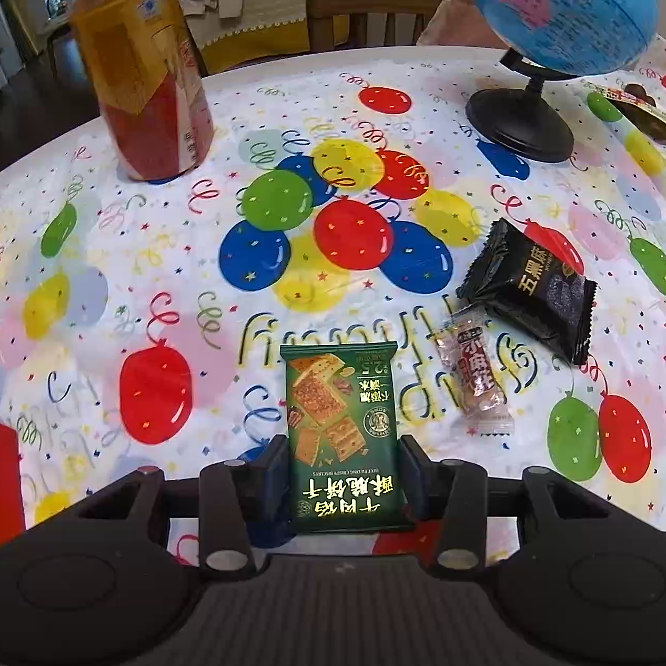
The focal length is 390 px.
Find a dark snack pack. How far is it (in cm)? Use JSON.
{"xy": [515, 279], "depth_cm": 17.4}
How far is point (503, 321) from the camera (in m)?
0.20
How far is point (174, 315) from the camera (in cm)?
19.5
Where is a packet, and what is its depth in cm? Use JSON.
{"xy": [340, 388], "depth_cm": 16.3}
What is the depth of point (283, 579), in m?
0.06
